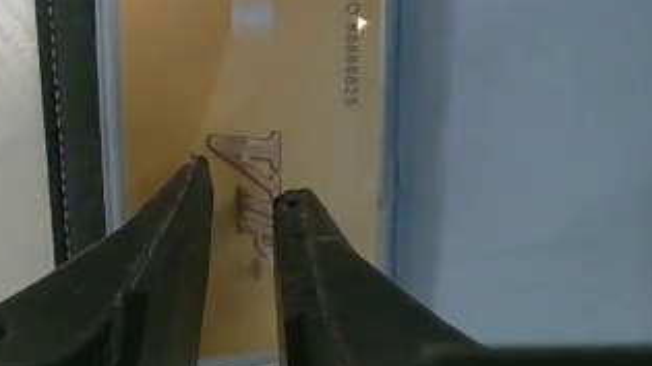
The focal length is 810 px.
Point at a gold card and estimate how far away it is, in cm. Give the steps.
Location: (251, 58)
Edges: (125, 158), (381, 158)
Apparent size = 381 - 125 = 256 px
Actual size ≈ 5.4 cm
Depth = focal length × actual size / apparent size = 810 × 5.4 / 256 = 17.1 cm
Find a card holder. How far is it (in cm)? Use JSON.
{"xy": [578, 176], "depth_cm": 18.1}
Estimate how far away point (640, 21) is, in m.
0.18
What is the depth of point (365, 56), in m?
0.17
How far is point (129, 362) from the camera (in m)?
0.09
